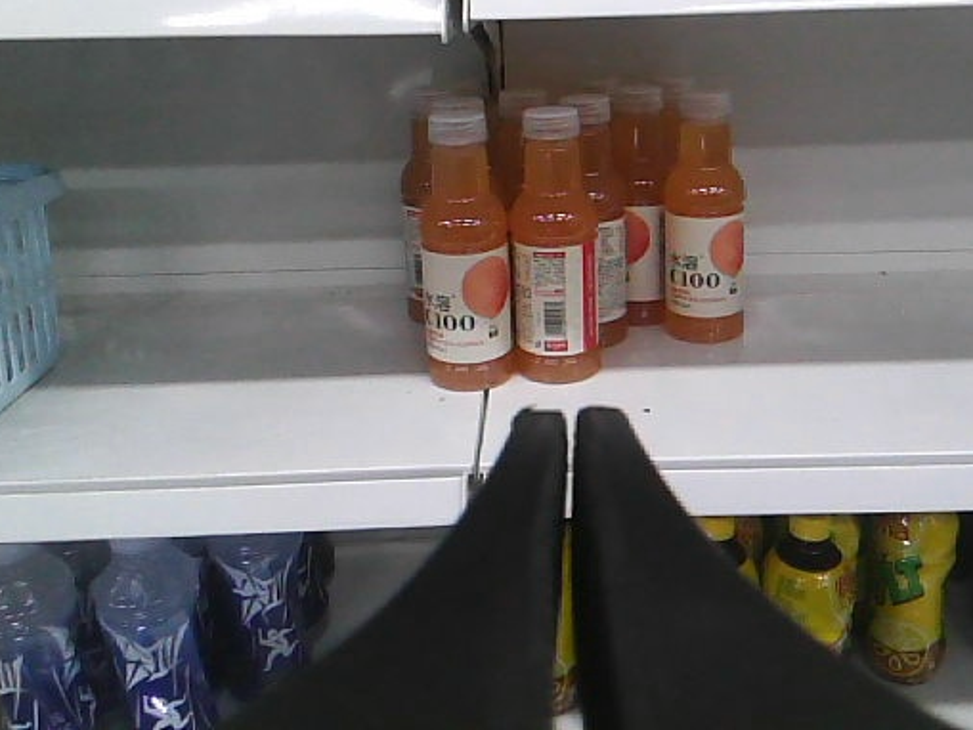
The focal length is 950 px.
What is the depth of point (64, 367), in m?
0.735
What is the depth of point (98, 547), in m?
0.715
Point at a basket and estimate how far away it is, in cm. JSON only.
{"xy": [4, 266], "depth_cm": 64.7}
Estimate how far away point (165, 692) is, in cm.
69.7
